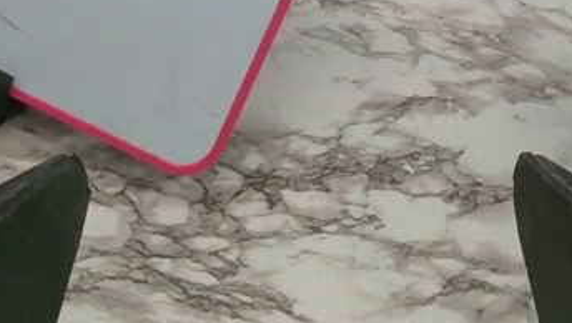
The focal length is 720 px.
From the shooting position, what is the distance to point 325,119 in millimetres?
524

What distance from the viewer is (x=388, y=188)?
495 millimetres

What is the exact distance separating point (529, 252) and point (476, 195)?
0.38m

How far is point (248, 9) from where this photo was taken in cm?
40.9

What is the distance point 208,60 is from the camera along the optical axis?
414 mm

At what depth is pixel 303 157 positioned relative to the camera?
494 millimetres

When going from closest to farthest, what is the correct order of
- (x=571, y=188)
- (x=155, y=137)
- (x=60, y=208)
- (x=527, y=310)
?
(x=571, y=188) < (x=60, y=208) < (x=155, y=137) < (x=527, y=310)

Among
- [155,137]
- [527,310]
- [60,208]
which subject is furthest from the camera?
[527,310]

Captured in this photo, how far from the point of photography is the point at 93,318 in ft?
1.28

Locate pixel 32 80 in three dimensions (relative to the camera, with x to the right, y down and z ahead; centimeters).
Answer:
(-14.8, -4.8, 43.1)

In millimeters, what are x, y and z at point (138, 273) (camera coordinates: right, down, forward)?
(-80, 61, 412)

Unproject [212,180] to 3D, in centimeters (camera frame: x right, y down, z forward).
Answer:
(-4.6, 1.1, 46.4)

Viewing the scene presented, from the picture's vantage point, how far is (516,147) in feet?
1.82

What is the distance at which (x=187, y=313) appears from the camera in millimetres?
403

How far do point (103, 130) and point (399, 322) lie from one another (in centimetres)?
20.5

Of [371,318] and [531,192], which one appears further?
[371,318]

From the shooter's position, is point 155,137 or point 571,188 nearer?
point 571,188

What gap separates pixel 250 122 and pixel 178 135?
3.66 inches

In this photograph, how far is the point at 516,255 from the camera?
48.3cm

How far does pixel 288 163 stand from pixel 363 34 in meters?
0.17

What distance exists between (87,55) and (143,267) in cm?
12.6

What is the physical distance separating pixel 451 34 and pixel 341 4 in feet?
0.34

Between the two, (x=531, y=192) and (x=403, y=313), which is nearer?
(x=531, y=192)
